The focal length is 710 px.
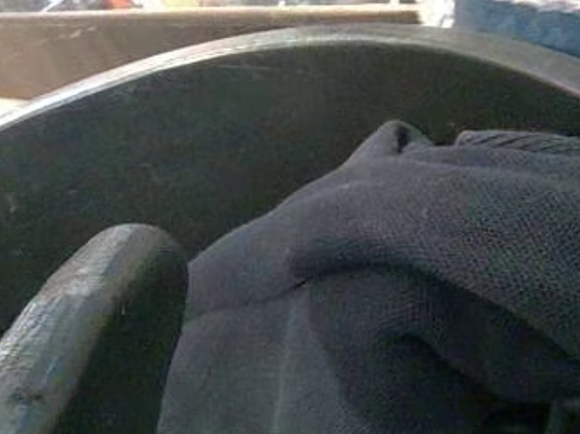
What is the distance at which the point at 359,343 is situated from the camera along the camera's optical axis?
0.126m

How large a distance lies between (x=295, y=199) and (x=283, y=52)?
6.7 cm

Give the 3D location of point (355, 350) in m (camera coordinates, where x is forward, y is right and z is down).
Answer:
(0.126, 0.012, 0.024)

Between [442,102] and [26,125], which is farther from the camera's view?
[26,125]

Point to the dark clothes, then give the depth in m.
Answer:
[456,294], 0.115 m

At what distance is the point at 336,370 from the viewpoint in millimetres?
129

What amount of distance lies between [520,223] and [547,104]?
0.055m

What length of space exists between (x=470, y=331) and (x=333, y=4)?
36.2cm

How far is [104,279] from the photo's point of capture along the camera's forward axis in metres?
0.083

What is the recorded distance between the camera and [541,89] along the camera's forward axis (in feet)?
0.478

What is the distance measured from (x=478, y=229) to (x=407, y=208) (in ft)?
0.045

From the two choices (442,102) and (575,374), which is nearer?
(575,374)

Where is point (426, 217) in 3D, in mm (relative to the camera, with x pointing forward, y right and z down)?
(110, 21, 0)

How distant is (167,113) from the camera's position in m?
0.230

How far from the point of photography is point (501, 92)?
0.156 metres

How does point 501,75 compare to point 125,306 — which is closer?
point 125,306

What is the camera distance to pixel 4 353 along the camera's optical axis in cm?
7.3

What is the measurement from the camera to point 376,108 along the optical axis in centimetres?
18.4
